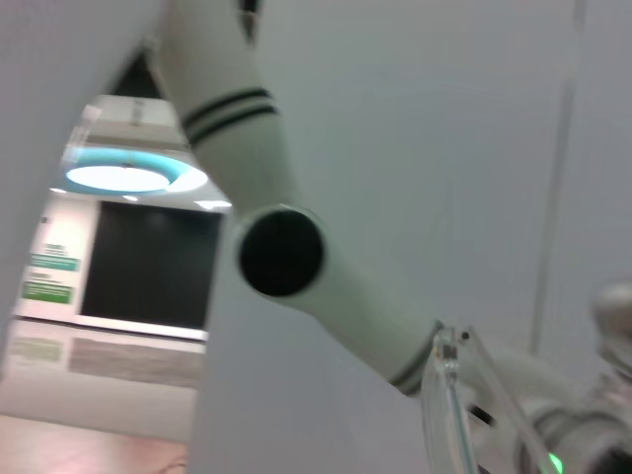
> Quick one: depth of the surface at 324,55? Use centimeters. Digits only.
74.1
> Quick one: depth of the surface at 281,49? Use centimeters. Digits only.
75.0
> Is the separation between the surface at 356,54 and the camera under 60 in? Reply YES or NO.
YES
